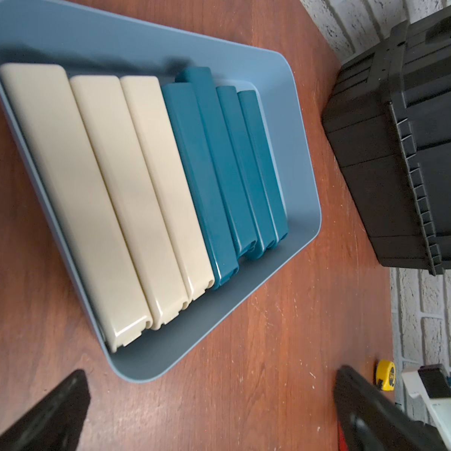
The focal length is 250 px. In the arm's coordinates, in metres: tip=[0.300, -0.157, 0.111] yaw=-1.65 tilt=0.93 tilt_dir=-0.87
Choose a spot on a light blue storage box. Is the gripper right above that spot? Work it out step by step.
Light blue storage box: pixel (133, 50)
Going straight down, the gripper lands at: (133, 336)
Gap right in the image ≈ -0.004 m
Gap up in the image ≈ 0.172 m
Image right, in the arm's axes = (cos(yaw), sin(yaw)) = (cos(-1.65), sin(-1.65)) = (-0.079, -0.997)
Image up, in the arm's axes = (-sin(yaw), cos(yaw)) = (0.997, -0.079)
Move = gap right × image right + gap up × image up = -0.004 × (-0.079, -0.997) + 0.172 × (0.997, -0.079) = (0.172, -0.010) m
Target = tip + move = (0.300, -0.157) + (0.172, -0.010) = (0.472, -0.167) m
Distance to move = √(0.172² + (-0.010)²) = 0.172 m
Lined up (within 0.02 m)? 0.172 ≥ 0.02, so no
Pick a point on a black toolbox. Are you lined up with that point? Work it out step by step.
Black toolbox: pixel (406, 156)
Going straight down, the gripper lands at: (133, 336)
Gap right in the image ≈ 0.390 m
Gap up in the image ≈ 0.187 m
Image right, in the arm's axes = (cos(yaw), sin(yaw)) = (cos(-1.65), sin(-1.65)) = (-0.079, -0.997)
Image up, in the arm's axes = (-sin(yaw), cos(yaw)) = (0.997, -0.079)
Move = gap right × image right + gap up × image up = 0.390 × (-0.079, -0.997) + 0.187 × (0.997, -0.079) = (0.156, -0.404) m
Target = tip + move = (0.300, -0.157) + (0.156, -0.404) = (0.456, -0.561) m
Distance to move = √(0.156² + (-0.404)²) = 0.433 m
Lined up (within 0.02 m)? 0.433 ≥ 0.02, so no
